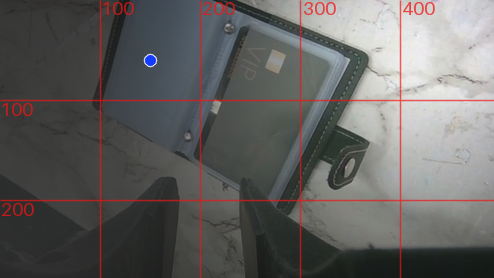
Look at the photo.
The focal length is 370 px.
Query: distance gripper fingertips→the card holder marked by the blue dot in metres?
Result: 0.116 m.
